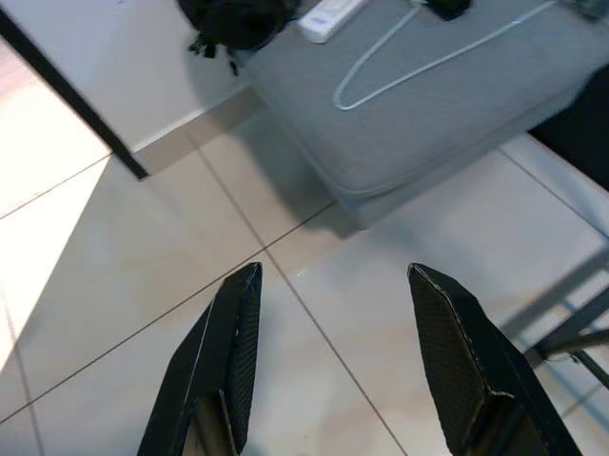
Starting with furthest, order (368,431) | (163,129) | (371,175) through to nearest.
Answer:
(163,129), (368,431), (371,175)

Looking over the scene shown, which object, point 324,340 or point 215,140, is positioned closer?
point 324,340

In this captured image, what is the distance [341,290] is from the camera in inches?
32.82

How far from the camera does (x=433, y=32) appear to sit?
0.562m

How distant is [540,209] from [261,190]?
64.6 centimetres

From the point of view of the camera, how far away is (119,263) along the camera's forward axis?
934 millimetres

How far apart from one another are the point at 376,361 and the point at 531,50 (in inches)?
23.14

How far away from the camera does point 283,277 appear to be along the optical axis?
861 mm

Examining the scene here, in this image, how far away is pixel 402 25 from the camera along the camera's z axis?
0.575 meters

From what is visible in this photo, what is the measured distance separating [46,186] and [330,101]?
3.106 feet

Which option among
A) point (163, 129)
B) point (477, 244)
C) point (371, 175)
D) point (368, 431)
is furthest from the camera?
point (163, 129)

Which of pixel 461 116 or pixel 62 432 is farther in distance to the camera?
pixel 62 432

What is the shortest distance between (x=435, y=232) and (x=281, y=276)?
14.08 inches

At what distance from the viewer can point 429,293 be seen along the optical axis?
97 mm

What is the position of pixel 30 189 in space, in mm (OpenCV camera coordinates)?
(-775, -95, 1090)

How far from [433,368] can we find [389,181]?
1.433 feet

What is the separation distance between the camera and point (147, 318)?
2.828 feet

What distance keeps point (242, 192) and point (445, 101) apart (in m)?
0.583

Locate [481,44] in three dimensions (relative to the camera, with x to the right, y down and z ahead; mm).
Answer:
(251, -255, 546)

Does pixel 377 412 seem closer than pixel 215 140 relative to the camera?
Yes

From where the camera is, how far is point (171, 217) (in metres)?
0.973

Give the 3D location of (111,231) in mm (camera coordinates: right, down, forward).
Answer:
(-491, 21, 981)

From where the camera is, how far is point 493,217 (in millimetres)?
860
